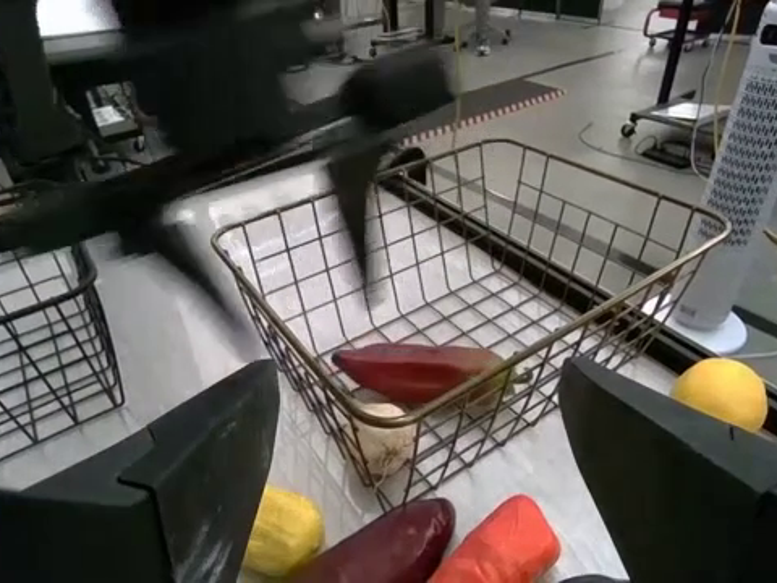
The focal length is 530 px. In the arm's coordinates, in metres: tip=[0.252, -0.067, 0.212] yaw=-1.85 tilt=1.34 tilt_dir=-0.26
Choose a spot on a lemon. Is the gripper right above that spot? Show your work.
Lemon: pixel (717, 387)
Going straight down, the gripper lands: below the image
Gap right in the image: about 0.195 m
Gap up in the image: about 0.162 m
Image right, in the arm's axes = (cos(yaw), sin(yaw)) = (cos(-1.85), sin(-1.85)) = (-0.276, -0.961)
Image up, in the arm's axes = (-sin(yaw), cos(yaw)) = (0.961, -0.276)
Move = gap right * image right + gap up * image up = 0.195 * (-0.276, -0.961) + 0.162 * (0.961, -0.276) = (0.102, -0.232) m
Target = tip + move = (0.252, -0.067) + (0.102, -0.232) = (0.354, -0.299) m
Length of the move = sqrt(0.102^2 + (-0.232)^2) = 0.253 m
Lined up (within 0.02 m)? 0.253 >= 0.02, so no
